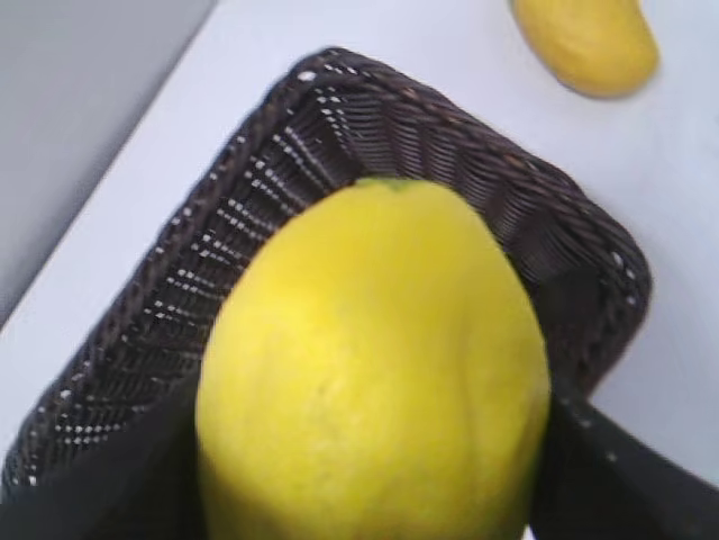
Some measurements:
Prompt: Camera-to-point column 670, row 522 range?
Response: 70 mm

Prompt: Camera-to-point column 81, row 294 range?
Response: 421 mm

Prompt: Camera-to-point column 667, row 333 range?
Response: 308 mm

